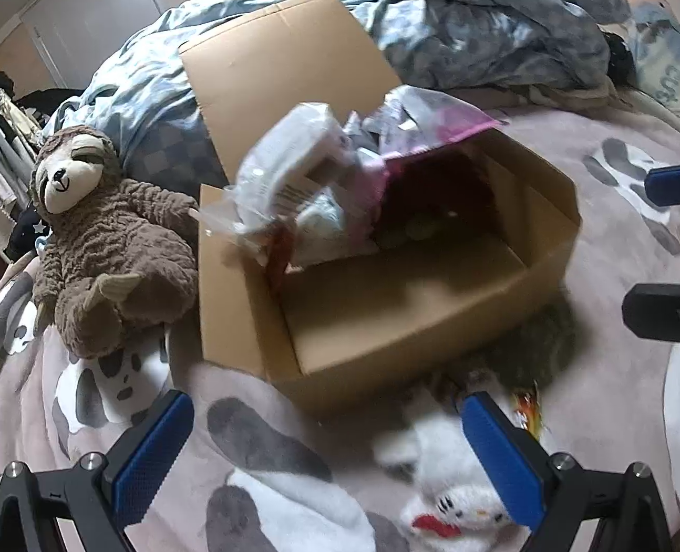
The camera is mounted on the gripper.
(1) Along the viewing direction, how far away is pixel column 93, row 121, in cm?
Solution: 29.5 centimetres.
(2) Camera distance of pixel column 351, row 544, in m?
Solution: 0.177 metres.
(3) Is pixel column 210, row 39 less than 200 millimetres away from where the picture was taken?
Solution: Nope.
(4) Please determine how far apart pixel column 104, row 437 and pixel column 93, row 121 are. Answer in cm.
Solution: 38.9 centimetres.
